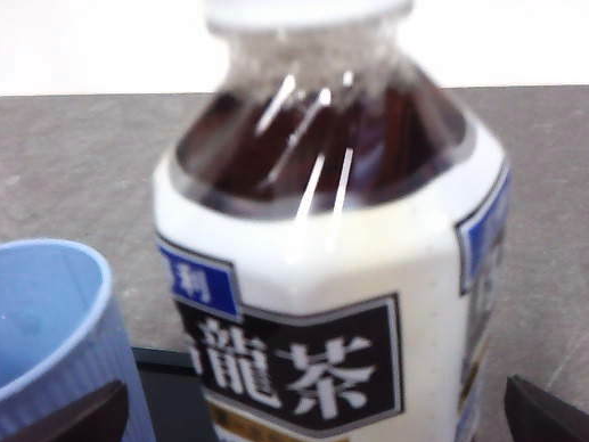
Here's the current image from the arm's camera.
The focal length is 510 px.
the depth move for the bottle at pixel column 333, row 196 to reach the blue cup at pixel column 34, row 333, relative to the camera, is farther
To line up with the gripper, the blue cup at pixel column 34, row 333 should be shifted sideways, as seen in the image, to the right.
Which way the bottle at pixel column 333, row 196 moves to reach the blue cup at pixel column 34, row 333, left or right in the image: left.
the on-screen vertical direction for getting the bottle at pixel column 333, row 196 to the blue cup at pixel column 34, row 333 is down
